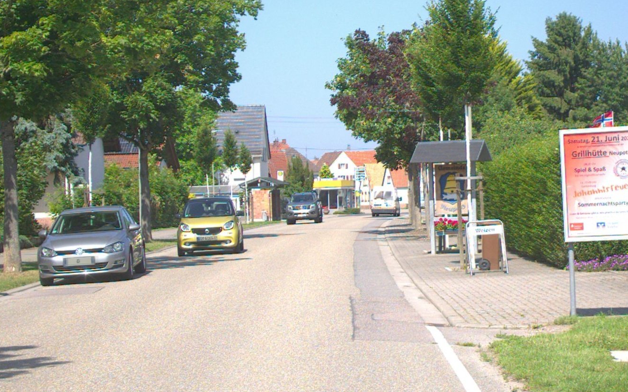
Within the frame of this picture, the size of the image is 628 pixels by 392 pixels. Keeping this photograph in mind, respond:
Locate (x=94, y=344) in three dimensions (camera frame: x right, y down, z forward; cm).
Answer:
(-230, 155, 1699)

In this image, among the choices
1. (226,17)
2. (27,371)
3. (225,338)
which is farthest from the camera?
(226,17)

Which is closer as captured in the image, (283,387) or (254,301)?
(283,387)

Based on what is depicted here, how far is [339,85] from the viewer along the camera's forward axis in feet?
201

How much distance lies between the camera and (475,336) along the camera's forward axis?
57.2ft

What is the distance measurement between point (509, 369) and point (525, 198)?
72.9 feet

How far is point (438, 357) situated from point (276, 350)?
164 cm

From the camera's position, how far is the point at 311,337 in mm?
17302

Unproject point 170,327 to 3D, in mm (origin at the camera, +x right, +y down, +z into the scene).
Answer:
(-1655, 1512, 18716)

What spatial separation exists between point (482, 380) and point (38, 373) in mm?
3948

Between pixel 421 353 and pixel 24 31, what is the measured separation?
21004 millimetres

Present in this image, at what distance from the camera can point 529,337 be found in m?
17.1

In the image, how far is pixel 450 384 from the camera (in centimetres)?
1317

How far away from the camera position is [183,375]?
13740mm

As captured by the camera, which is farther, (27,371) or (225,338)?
(225,338)

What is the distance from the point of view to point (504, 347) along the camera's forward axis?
16.1 m

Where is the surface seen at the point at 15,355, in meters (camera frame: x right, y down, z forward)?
(-2.99, 1.59, 16.28)

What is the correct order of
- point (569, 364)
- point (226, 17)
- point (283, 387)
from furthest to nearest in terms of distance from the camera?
point (226, 17) → point (569, 364) → point (283, 387)

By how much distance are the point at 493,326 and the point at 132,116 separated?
130ft

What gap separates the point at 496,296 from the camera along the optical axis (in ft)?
77.2

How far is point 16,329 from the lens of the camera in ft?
64.7

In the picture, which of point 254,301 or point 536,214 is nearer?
point 254,301

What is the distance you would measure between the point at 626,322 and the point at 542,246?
16425 millimetres
